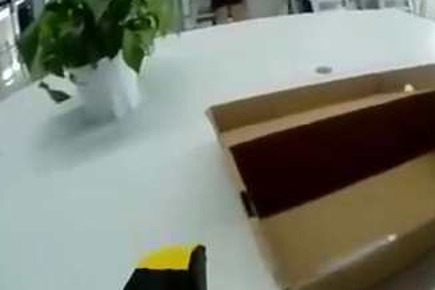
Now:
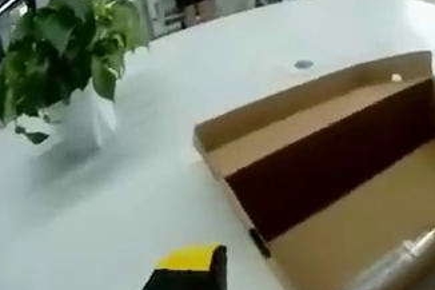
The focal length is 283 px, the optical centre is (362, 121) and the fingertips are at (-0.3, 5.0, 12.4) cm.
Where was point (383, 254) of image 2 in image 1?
[369, 245]
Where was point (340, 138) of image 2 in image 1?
[346, 132]
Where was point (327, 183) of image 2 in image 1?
[327, 173]
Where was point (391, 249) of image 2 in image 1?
[378, 241]
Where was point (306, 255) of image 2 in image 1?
[293, 235]
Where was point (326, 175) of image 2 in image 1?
[326, 165]
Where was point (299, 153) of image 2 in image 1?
[305, 138]
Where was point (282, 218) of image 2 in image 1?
[277, 199]
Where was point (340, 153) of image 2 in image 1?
[343, 145]
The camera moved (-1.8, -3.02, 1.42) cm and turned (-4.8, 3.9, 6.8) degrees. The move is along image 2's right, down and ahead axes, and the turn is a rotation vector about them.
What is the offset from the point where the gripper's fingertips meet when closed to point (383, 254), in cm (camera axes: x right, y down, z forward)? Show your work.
Same point in image 1: (369, 245)
Lens distortion: significant, but it mostly cancels in the depth
With the camera's turn undone = (369, 245) rotated by (4.8, -3.9, -6.8) degrees = (363, 217)
Disparity in y = 217 - 254 = -37 px
Pixels from centre = 217 - 121 = 96 px
Depth = (focal length * move down - pixels from centre * move ahead) / disparity = (283 * (-3.02) - 96 * 1.42) / (-37) = (-854.66 - 136.32) / (-37) = -990.98 / (-37) = 26.8 cm
Right of the camera ≈ 2.1 cm
Down from the camera ≈ 13.7 cm
From the fingertips = (right, down, depth) - fingertips = (2.1, 13.7, 26.8) - (-0.3, 5.0, 12.4) = (2.4, 8.7, 14.4) cm
Would the fingertips close on that exact spot? no
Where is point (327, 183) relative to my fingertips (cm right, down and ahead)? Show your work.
Same point in image 1: (327, 173)
Lens distortion: small
With the camera's turn undone = (327, 173) rotated by (4.8, -3.9, -6.8) degrees = (313, 154)
Disparity in y = 154 - 183 = -29 px
Pixels from centre = 154 - 121 = 33 px
Depth = (focal length * move down - pixels from centre * move ahead) / disparity = (283 * (-3.02) - 33 * 1.42) / (-29) = (-854.66 - 46.86) / (-29) = -901.52 / (-29) = 31.1 cm
Right of the camera ≈ -4.0 cm
Down from the camera ≈ 7.0 cm
From the fingertips = (right, down, depth) - fingertips = (-4.0, 7.0, 31.1) - (-0.3, 5.0, 12.4) = (-3.7, 2.0, 18.7) cm
Would the fingertips close on that exact spot? no
